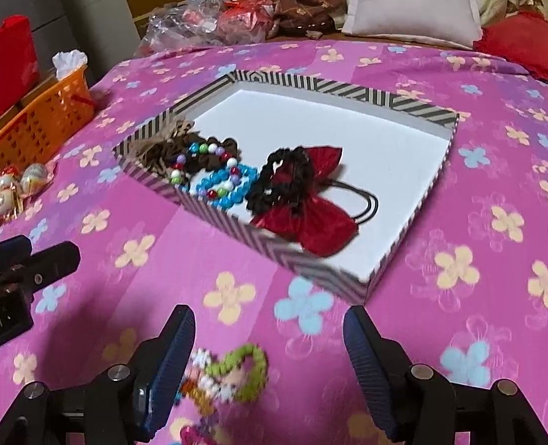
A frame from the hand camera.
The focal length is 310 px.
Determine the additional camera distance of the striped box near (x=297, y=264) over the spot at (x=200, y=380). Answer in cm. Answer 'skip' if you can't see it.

3.4 centimetres

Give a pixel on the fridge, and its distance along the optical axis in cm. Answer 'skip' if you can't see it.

skip

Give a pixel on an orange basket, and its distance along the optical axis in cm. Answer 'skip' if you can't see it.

(x=38, y=125), 43.2 centimetres

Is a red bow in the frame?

yes

